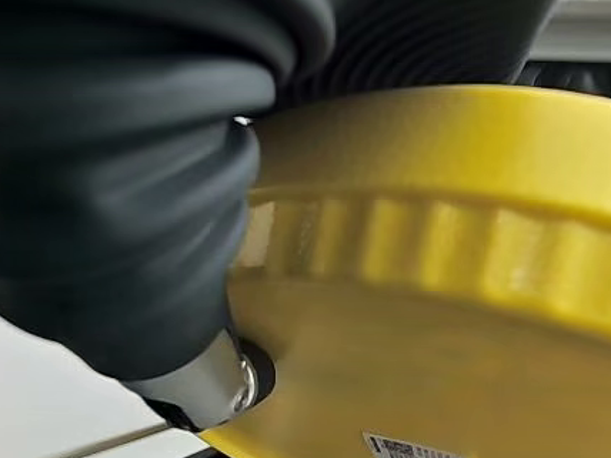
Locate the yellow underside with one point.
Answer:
[490, 398]

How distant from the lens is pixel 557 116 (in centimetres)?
6.5

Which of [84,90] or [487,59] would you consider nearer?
[84,90]

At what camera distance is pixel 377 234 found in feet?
0.218

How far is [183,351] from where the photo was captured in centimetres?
7.7

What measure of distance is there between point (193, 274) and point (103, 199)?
1.8 centimetres

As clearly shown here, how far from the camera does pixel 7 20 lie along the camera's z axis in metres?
0.046

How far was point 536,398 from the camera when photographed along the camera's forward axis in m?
0.098

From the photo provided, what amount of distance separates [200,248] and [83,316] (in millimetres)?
18

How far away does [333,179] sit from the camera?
71 mm

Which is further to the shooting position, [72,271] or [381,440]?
[381,440]

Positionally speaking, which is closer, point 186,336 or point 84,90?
point 84,90

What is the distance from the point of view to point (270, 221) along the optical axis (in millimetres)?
77

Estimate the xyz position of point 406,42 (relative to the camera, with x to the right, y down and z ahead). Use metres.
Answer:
(0.016, -0.029, 0.074)

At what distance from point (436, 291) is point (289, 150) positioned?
1.37 inches

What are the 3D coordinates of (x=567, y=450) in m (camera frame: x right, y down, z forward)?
(0.070, 0.059, 0.111)

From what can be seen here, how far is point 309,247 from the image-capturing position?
0.236 ft

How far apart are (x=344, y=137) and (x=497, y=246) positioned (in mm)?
29
